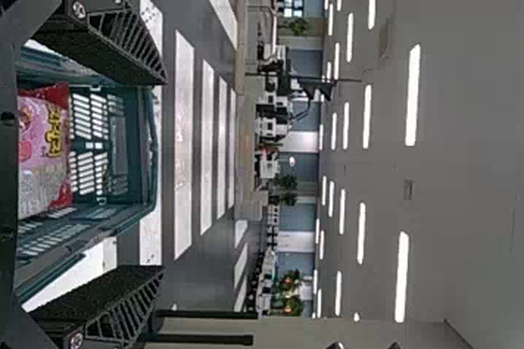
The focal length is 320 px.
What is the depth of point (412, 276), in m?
3.926
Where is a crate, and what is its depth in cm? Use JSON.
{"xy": [112, 158], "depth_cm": 49.6}
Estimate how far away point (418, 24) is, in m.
4.054
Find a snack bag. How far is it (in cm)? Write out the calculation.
Location: (46, 195)
Edge pixels: (44, 89), (44, 211)
Apparent span = 211 - 89 = 122 px
Physical span ~ 16.4 cm
Distance = focal length * physical span / apparent span = 320 * 16.4 / 122 = 43.0 cm
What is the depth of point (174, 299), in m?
3.223
